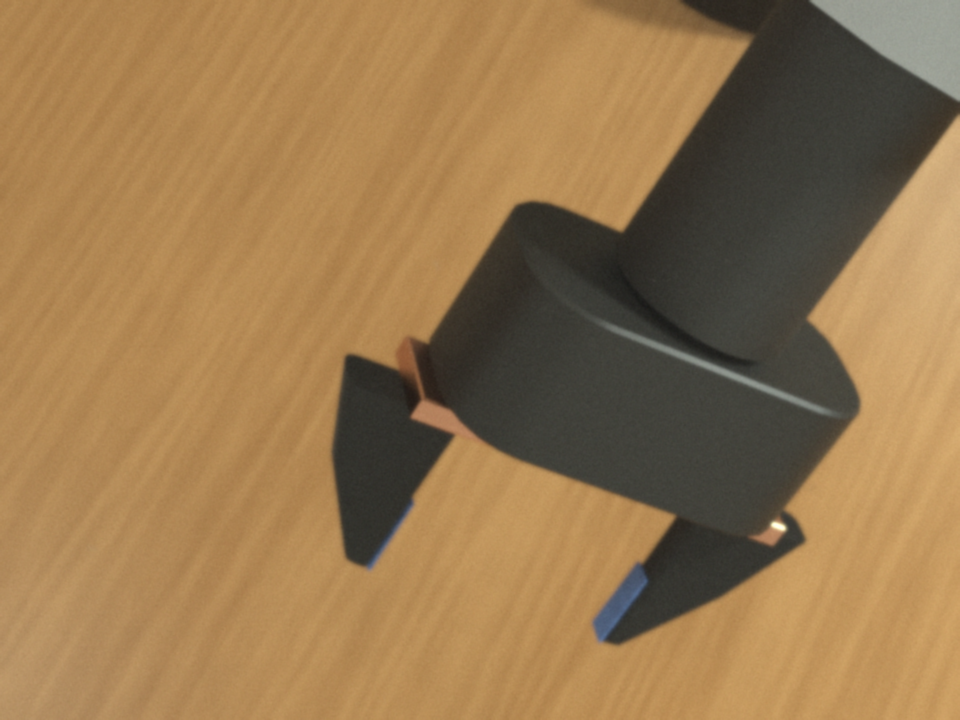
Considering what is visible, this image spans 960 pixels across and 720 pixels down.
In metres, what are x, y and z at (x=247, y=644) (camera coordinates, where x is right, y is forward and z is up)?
(-0.073, 0.624, -0.090)

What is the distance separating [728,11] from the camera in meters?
0.691

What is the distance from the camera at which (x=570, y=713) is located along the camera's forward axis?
61.5 centimetres

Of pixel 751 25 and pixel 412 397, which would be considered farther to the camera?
pixel 751 25

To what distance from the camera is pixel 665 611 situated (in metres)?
0.477

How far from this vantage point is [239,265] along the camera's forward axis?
672mm

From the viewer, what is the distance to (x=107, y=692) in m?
0.619

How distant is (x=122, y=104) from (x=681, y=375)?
344 mm

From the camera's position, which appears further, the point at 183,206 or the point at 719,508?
the point at 183,206

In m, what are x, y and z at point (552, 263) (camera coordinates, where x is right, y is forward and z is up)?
(0.015, 0.409, 0.020)

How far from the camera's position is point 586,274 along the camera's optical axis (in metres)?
0.413

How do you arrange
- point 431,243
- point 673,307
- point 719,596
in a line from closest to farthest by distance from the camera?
point 673,307 → point 719,596 → point 431,243

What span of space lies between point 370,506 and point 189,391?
0.745ft

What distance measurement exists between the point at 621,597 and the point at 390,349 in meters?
0.204

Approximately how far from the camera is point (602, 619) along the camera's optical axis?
1.579ft

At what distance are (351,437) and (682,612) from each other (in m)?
0.102

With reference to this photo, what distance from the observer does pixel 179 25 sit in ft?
2.317

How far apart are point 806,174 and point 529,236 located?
60mm

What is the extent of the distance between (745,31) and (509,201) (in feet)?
0.346

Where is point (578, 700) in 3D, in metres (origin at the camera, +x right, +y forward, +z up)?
(0.031, 0.617, -0.106)

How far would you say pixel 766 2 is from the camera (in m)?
0.678

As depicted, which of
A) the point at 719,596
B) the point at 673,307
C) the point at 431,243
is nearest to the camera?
the point at 673,307

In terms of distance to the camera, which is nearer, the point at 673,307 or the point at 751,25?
the point at 673,307
